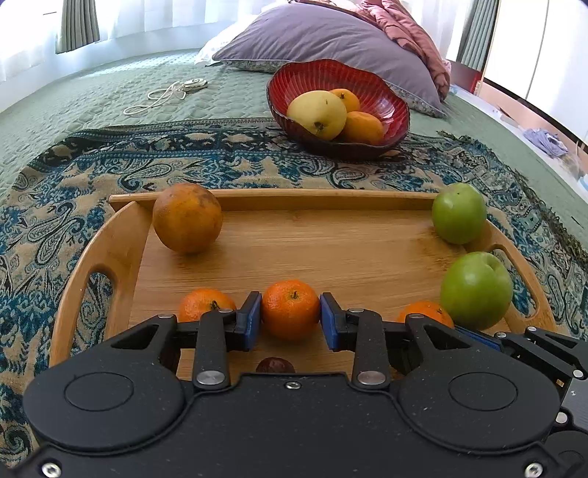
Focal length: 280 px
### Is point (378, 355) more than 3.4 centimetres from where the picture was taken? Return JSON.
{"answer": true}

